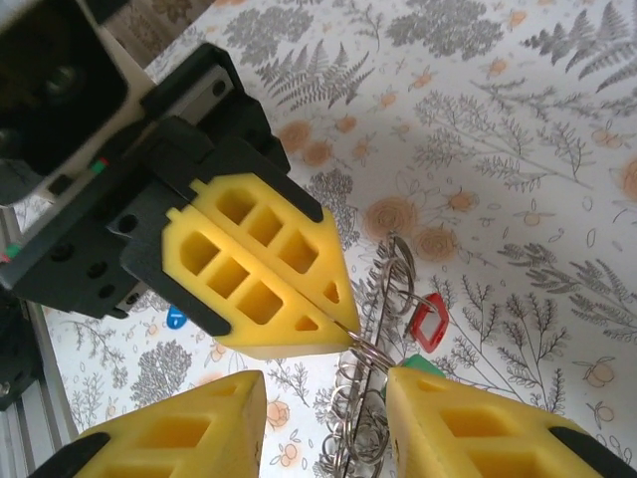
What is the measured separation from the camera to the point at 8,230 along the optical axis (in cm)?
53.5

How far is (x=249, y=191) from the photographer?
119 millimetres

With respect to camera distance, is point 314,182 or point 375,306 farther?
point 314,182

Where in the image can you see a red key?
(430, 321)

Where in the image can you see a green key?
[423, 365]

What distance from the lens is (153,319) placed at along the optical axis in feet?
1.154

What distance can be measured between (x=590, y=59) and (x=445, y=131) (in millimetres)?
118

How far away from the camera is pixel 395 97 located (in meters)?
0.357

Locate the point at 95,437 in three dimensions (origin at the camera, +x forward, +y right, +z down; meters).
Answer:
(0.063, -0.037, 0.033)

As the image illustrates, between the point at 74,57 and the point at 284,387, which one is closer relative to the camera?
the point at 74,57

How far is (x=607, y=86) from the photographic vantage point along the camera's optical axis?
278 millimetres

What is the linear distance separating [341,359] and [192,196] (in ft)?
0.605

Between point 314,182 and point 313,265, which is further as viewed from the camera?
point 314,182

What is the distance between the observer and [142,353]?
0.338 metres

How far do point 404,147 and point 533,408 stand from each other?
28.1cm

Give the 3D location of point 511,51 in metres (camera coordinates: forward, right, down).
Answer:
(0.328, 0.162, -0.160)

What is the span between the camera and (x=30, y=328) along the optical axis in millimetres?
414

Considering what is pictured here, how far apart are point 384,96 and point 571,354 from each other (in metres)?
0.260

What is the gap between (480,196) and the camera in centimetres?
27.9
